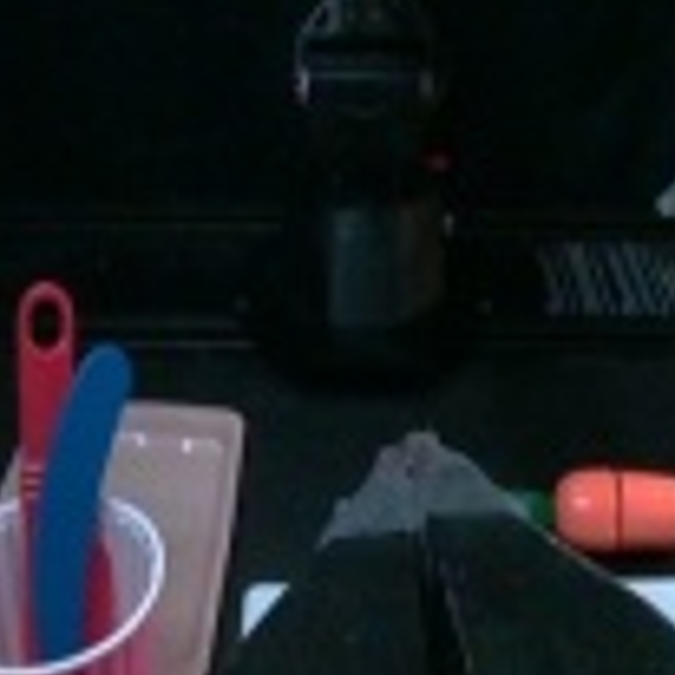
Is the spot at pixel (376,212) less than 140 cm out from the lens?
Yes.
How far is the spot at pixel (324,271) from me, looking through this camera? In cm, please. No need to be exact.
Approx. 71 cm.
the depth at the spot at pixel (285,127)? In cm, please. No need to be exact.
Approx. 90 cm.
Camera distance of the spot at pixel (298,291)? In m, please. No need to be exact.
Approx. 0.73 m.
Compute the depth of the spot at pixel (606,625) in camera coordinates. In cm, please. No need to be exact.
Approx. 9 cm.
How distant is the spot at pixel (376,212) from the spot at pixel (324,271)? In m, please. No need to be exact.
Approx. 0.05 m.
